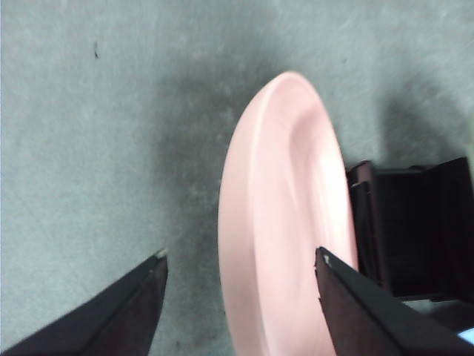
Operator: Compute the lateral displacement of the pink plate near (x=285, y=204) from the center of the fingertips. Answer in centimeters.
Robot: Roughly 3.0 cm right for the pink plate near (x=285, y=204).
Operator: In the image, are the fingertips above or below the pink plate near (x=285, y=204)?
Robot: The fingertips appear below the pink plate near (x=285, y=204) in the image.
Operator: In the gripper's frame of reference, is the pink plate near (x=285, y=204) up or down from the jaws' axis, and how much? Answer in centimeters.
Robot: The gripper's vertical error to the pink plate near (x=285, y=204), expressed in its own frame, is 3.2 cm down.
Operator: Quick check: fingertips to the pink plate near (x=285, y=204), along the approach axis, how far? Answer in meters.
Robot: Approx. 0.117 m.
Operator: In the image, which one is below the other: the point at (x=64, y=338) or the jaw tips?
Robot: The point at (x=64, y=338) appears below the jaw tips in the image.
